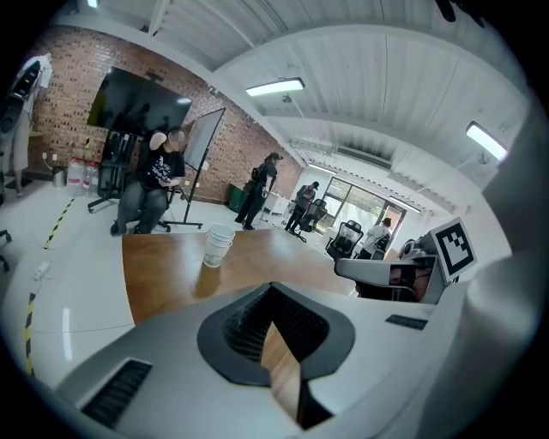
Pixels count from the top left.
(1) Which is closer: pixel (x=187, y=241), pixel (x=230, y=113)?
Solution: pixel (x=187, y=241)
(2) distance from camera to pixel (x=352, y=233)?
Solution: 8 feet
(3) For this image, determine the depth of pixel (x=338, y=180).
Solution: 16 feet
(4) Pixel (x=322, y=195): how much farther than pixel (x=365, y=114)?
Solution: 11 feet
(5) Roughly how far is pixel (x=322, y=195) from pixel (x=230, y=113) in the actual scene?
Solution: 14 feet
